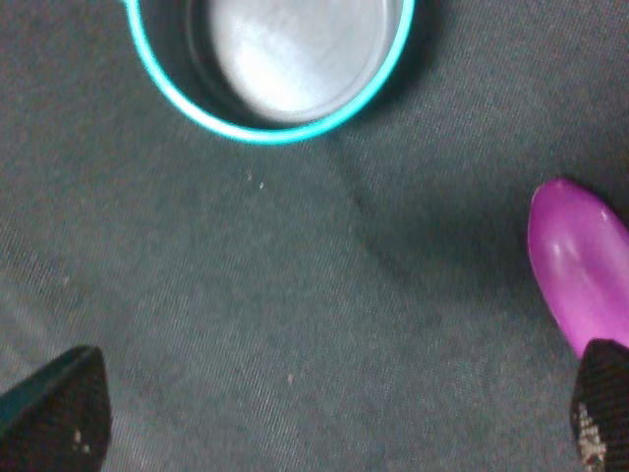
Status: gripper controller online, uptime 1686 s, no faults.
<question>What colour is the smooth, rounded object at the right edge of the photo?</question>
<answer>Purple</answer>
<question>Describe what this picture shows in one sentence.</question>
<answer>A round metal container with a turquoise rim and a smooth purple object lie on dark grey fabric, with the dark tips of a gripper at the bottom corners.</answer>
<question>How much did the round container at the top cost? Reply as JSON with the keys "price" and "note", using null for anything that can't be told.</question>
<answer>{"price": null, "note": "The price can't be told from the photo."}</answer>
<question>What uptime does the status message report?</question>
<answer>1686 s</answer>
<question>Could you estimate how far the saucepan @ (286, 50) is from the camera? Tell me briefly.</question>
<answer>It's about 30 centimetres away.</answer>
